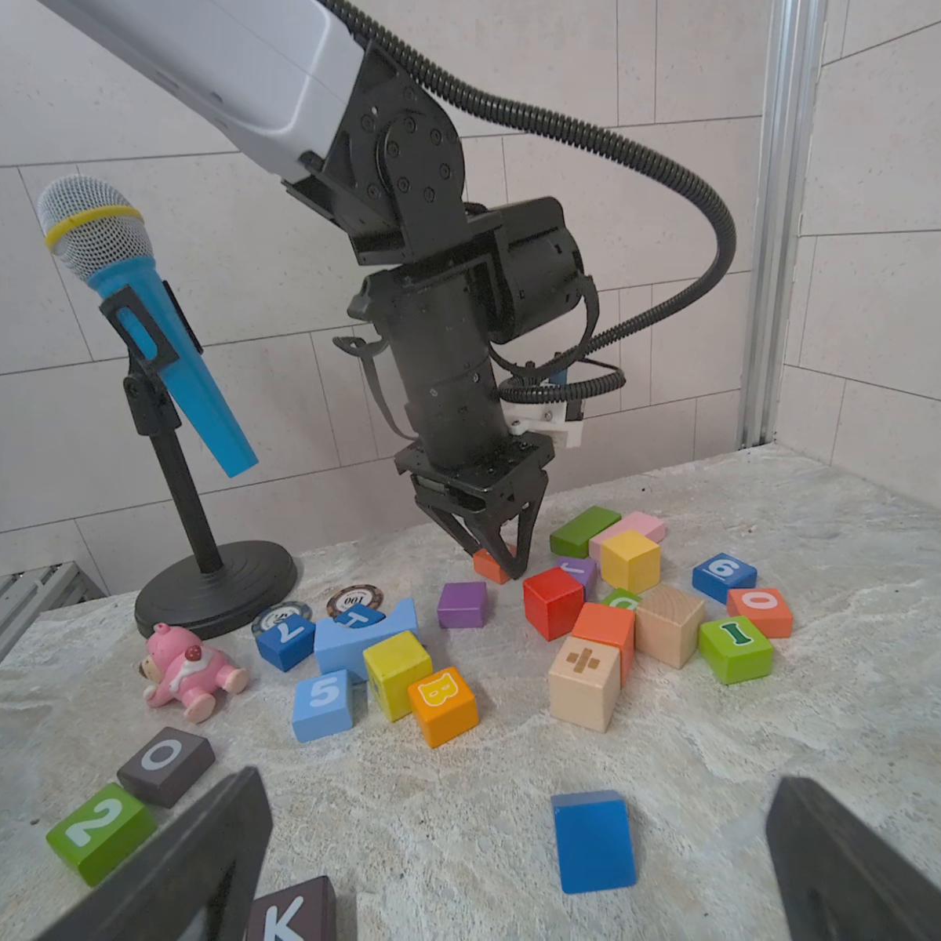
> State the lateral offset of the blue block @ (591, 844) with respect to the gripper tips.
right: 3.1 centimetres
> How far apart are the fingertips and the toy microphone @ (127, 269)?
37.9 centimetres
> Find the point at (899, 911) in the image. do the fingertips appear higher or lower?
higher
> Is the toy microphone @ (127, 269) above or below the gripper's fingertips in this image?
above
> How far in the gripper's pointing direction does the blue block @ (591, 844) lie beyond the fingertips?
7.4 centimetres
